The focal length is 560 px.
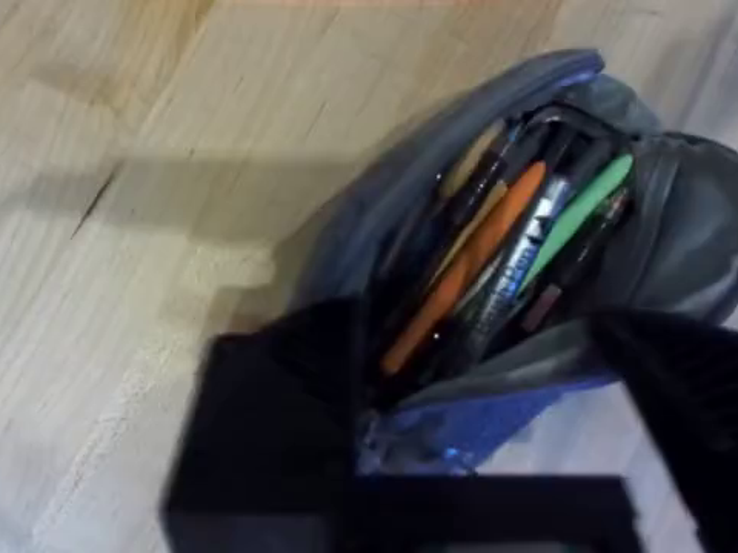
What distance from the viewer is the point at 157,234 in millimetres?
233

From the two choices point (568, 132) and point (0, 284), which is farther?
point (568, 132)

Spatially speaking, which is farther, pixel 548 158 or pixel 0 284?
pixel 548 158

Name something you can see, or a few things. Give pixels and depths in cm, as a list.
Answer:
- bag (663,200): 23.8 cm

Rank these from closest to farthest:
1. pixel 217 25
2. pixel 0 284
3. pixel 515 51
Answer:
pixel 0 284 < pixel 217 25 < pixel 515 51

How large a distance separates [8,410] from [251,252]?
0.115m

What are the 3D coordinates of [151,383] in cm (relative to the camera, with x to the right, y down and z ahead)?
(-9.1, 4.5, 23.1)

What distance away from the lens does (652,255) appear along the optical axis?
22.6 centimetres

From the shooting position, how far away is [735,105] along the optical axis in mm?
307

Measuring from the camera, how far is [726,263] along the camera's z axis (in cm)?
21.1

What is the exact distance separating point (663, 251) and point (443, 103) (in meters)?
0.116

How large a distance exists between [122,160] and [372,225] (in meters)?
0.110

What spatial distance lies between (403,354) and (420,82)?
128 mm

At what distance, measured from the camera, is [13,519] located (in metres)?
0.216

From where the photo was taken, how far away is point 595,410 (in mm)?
282

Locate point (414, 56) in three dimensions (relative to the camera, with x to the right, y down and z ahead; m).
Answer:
(0.021, -0.103, 0.263)

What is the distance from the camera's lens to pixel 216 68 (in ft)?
0.790

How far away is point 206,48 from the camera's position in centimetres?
24.0
